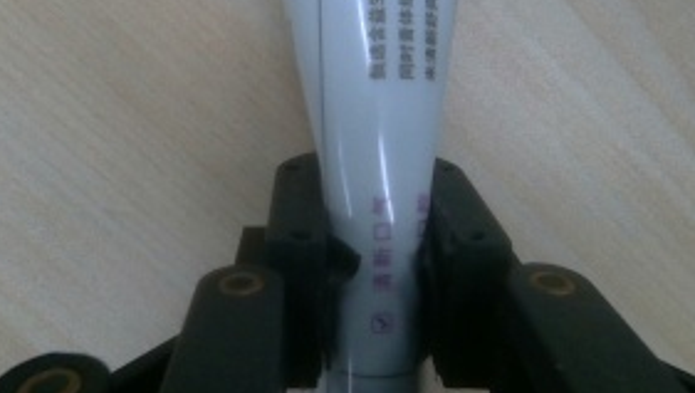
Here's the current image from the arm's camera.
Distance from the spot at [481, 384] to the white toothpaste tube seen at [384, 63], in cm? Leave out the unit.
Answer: 4.8
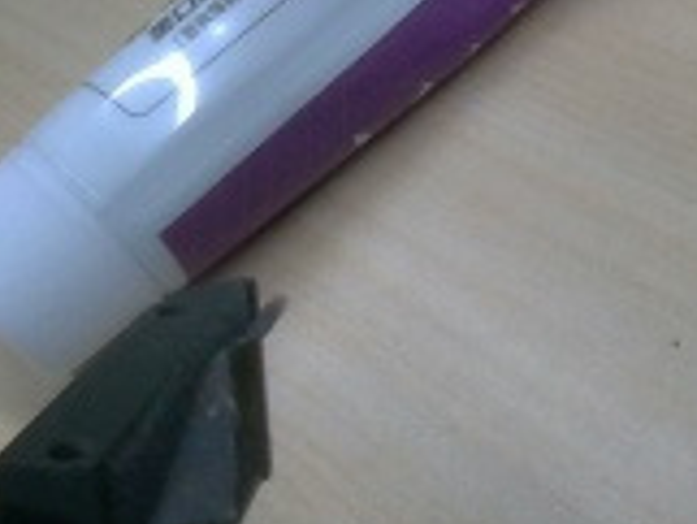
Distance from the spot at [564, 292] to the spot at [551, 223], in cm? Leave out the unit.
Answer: 1.3
